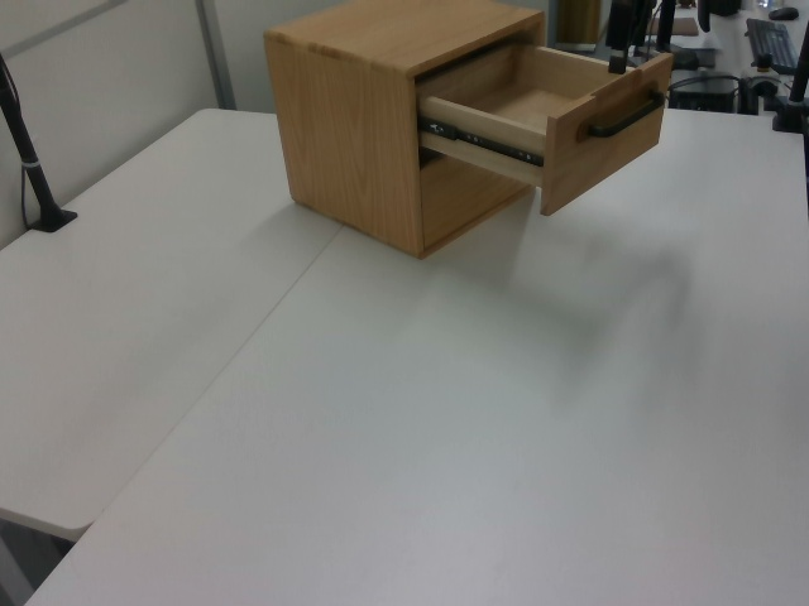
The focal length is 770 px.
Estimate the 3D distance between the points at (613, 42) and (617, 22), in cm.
2.5
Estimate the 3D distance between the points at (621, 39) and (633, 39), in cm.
12.8
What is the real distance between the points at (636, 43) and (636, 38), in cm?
0.7
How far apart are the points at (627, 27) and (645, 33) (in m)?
0.126
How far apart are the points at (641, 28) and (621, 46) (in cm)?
12.1
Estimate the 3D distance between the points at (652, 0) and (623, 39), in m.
0.097
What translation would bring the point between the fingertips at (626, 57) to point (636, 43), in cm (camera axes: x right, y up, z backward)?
2.2, 2.8, -2.6
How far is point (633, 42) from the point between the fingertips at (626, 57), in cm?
4.4
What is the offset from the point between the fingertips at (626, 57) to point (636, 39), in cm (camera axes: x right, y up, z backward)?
2.1, 3.2, -2.3
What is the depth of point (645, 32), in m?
1.061
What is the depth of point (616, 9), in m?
0.948
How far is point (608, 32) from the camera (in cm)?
96.7
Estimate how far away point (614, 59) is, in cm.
100.2
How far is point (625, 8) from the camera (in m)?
0.942
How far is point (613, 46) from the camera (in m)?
0.974
